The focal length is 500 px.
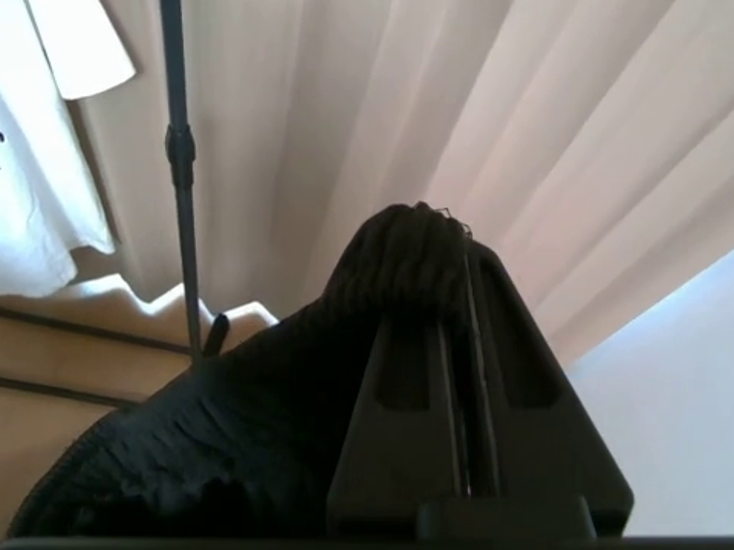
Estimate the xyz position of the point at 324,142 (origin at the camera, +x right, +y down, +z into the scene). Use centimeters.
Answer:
(-6.8, -22.4, 85.6)

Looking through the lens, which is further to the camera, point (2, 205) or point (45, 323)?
point (45, 323)

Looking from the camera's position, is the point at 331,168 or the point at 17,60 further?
the point at 331,168

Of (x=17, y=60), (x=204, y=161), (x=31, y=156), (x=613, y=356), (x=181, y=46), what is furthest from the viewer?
(x=613, y=356)

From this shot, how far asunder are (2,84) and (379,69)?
1.636 feet

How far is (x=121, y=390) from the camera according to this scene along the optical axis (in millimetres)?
1222

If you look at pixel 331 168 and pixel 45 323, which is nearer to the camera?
pixel 331 168

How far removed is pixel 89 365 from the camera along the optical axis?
1238 mm

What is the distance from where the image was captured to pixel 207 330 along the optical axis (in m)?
1.36

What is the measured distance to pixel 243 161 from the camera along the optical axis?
3.085 ft

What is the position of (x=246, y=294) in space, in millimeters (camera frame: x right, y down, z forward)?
(-311, 50, 1350)

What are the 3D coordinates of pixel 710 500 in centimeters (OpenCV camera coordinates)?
(61.1, 40.2, 82.8)

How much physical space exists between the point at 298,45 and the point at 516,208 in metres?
0.46

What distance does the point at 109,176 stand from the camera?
942 mm

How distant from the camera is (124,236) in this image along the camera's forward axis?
1.08 m

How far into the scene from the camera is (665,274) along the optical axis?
98.4cm

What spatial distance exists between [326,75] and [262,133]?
0.657 feet

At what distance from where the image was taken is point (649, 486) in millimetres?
976

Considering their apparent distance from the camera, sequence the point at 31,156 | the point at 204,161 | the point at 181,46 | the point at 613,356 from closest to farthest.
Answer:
the point at 181,46, the point at 31,156, the point at 204,161, the point at 613,356

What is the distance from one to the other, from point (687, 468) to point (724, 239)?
0.44 meters

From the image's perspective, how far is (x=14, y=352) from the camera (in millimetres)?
1215

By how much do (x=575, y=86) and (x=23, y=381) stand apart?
1.28 m

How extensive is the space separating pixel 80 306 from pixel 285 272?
54.4 cm
